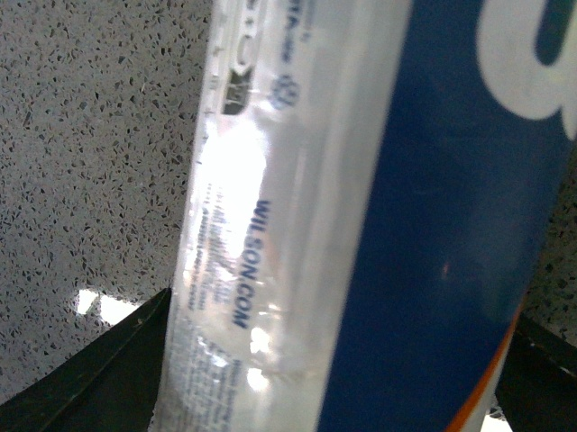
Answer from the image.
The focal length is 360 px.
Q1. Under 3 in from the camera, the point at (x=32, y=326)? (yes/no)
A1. No.

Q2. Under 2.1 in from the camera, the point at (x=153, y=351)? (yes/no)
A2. No.

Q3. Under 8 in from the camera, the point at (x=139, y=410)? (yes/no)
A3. Yes.

